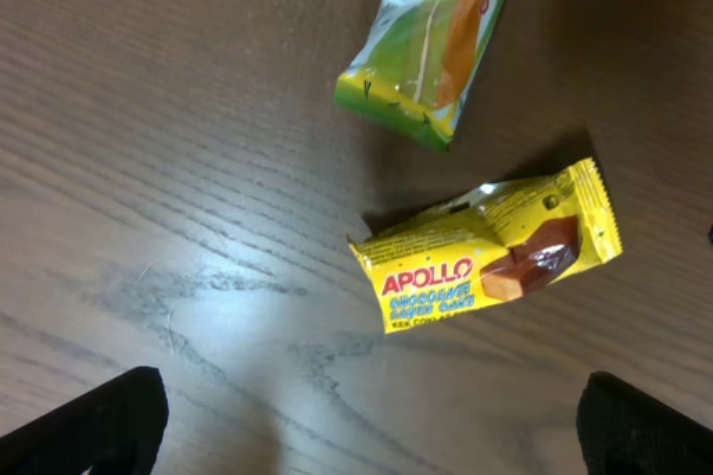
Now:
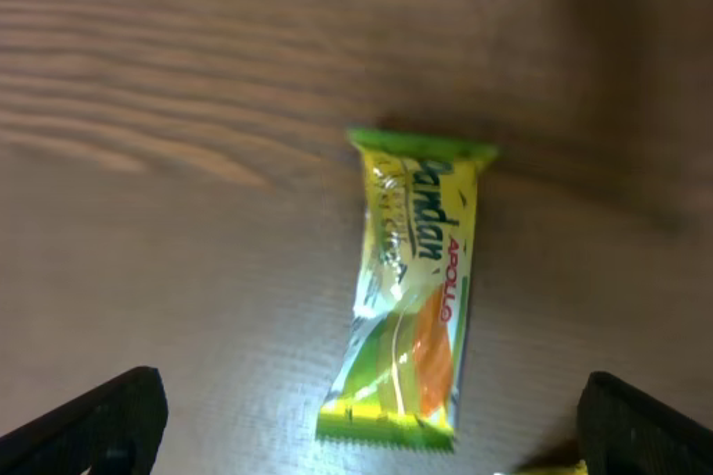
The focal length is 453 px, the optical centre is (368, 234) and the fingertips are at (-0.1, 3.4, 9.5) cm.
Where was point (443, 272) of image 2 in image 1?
out of view
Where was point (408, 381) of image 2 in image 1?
[434, 62]
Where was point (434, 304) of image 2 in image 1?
out of view
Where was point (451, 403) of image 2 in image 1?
[459, 106]
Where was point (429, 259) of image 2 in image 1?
out of view
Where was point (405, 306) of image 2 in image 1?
out of view
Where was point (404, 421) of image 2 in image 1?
[413, 111]
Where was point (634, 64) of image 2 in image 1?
out of view
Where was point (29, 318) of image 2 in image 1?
out of view
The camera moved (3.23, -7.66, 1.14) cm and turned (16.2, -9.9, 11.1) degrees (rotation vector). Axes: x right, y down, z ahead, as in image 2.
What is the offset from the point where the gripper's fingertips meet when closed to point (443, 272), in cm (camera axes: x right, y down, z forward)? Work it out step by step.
Same point in image 1: out of view, so can't triangulate
Depth ≈ 16.5 cm
Right of the camera = (x − centre x) × depth / focal length = (443 − 368) × 16.5 / 453 = 2.7 cm
Down from the camera = (y − centre y) × depth / focal length = (272 − 234) × 16.5 / 453 = 1.4 cm
Offset = (right, down, depth) − fingertips = (2.7, 1.4, 16.5) − (-0.1, 3.4, 9.5) = (2.8, -2.0, 7.0) cm
Between the fingers? no
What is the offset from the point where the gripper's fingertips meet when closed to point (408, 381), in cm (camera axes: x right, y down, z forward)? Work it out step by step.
Same point in image 1: (434, 62)
Lens distortion: small
Corrected for the turn = (434, 62) rotated by (-16.2, 9.9, -11.1) degrees = (488, 177)
Parallax in y = 177 − 381 = -204 px
Pixels from centre = 177 − 234 = -57 px
Depth = (focal length × move down − pixels from centre × move ahead) / parallax = (453 × (-7.66) − (-57) × 1.14) / (-204) = (-3469.98 − (-64.98)) / (-204) = -3405 / (-204) = 16.7 cm
Right of the camera = (x − centre x) × depth / focal length = (408 − 368) × 16.7 / 453 = 1.5 cm
Down from the camera = (y − centre y) × depth / focal length = (381 − 234) × 16.7 / 453 = 5.4 cm
Offset = (right, down, depth) − fingertips = (1.5, 5.4, 16.7) − (-0.1, 3.4, 9.5) = (1.6, 2.0, 7.2) cm
Between the fingers? no
